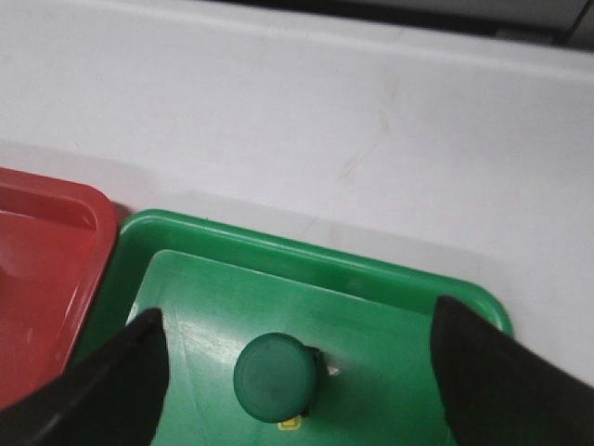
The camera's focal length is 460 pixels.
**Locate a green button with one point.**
x=275, y=373

